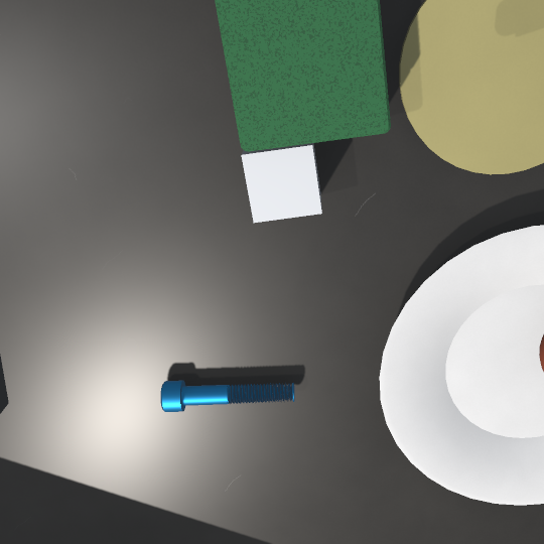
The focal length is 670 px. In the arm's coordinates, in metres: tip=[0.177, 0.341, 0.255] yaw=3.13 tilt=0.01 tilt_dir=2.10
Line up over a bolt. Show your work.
Bolt: pixel (221, 394)
Where the gripper would land: (308, 131)
Error right in the picture ~ -0.042 m
Error up in the picture ~ -0.135 m
Picture right, in the arm's axes = (cos(yaw), sin(yaw)) = (cos(3.13), sin(3.13)) = (-1.000, 0.012)
Picture up, in the arm's axes = (-sin(yaw), cos(yaw)) = (-0.012, -1.000)
Move = error right * picture right + error up * picture up = -0.042 * (-1.000, 0.012) + (-0.135) * (-0.012, -1.000) = (0.044, 0.134) m
New position = tip + move = (0.177, 0.341) + (0.044, 0.134) = (0.221, 0.475) m
Length of the move = sqrt(0.044**2 + 0.134**2) = 0.141 m
Lined up before moving (within 0.02 m)? 0.141 >= 0.02, so no
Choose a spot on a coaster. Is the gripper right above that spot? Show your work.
Coaster: pixel (504, 79)
Where the gripper would land: (308, 131)
Error right in the picture ~ 0.083 m
Error up in the picture ~ 0.018 m
Picture right, in the arm's axes = (cos(yaw), sin(yaw)) = (cos(3.13), sin(3.13)) = (-1.000, 0.012)
Picture up, in the arm's axes = (-sin(yaw), cos(yaw)) = (-0.012, -1.000)
Move = error right * picture right + error up * picture up = 0.083 * (-1.000, 0.012) + 0.018 * (-0.012, -1.000) = (-0.083, -0.017) m
New position = tip + move = (0.177, 0.341) + (-0.083, -0.017) = (0.094, 0.324) m
Length of the move = sqrt((-0.083)**2 + (-0.017)**2) = 0.085 m
Lined up (within 0.02 m)? 0.085 >= 0.02, so no
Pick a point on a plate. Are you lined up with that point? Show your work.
Plate: pixel (492, 375)
Where the gripper would land: (308, 131)
Error right in the picture ~ 0.094 m
Error up in the picture ~ -0.127 m
Picture right, in the arm's axes = (cos(yaw), sin(yaw)) = (cos(3.13), sin(3.13)) = (-1.000, 0.012)
Picture up, in the arm's axes = (-sin(yaw), cos(yaw)) = (-0.012, -1.000)
Move = error right * picture right + error up * picture up = 0.094 * (-1.000, 0.012) + (-0.127) * (-0.012, -1.000) = (-0.092, 0.128) m
New position = tip + move = (0.177, 0.341) + (-0.092, 0.128) = (0.085, 0.469) m
Length of the move = sqrt((-0.092)**2 + 0.128**2) = 0.158 m
Lined up (within 0.02 m)? 0.158 >= 0.02, so no
